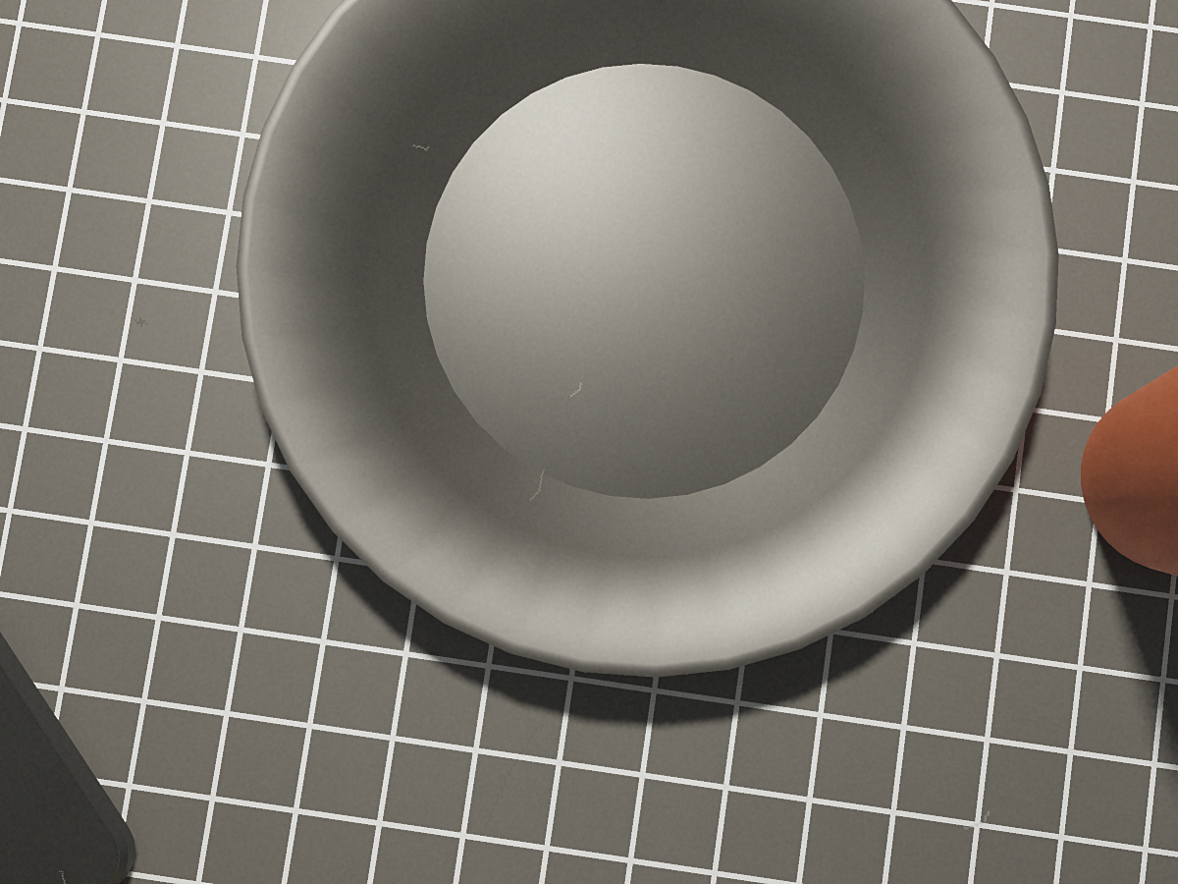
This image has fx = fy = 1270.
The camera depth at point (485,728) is three hundred twenty-five millimetres.
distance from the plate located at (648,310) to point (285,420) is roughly ninety-six millimetres
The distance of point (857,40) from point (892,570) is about one hundred thirty-five millimetres.
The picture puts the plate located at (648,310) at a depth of three hundred thirty millimetres.
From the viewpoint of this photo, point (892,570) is three hundred six millimetres away.
